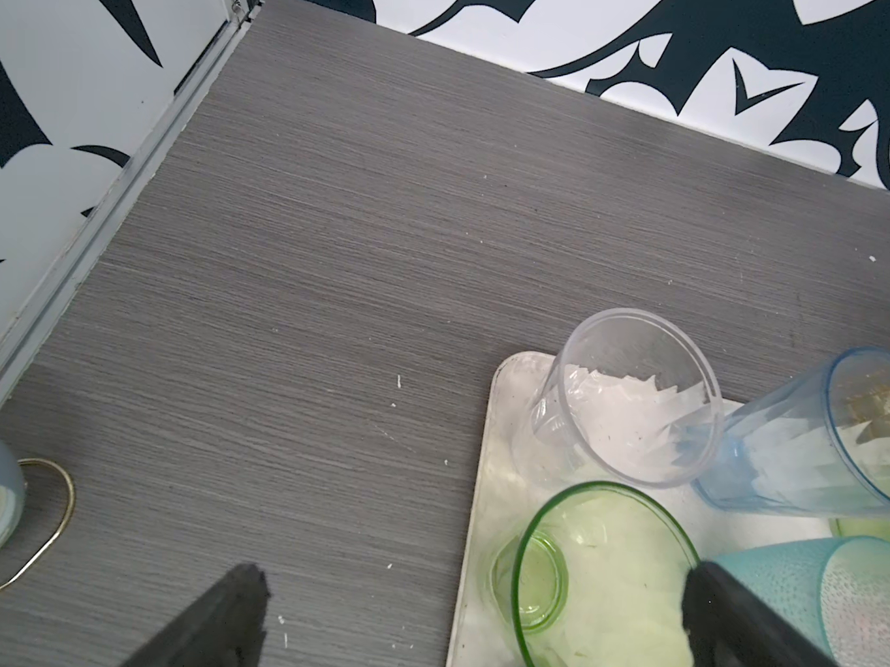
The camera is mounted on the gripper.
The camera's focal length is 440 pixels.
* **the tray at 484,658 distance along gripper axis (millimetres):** 97
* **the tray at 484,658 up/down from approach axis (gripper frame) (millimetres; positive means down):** 197
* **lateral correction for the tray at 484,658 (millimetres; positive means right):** 11
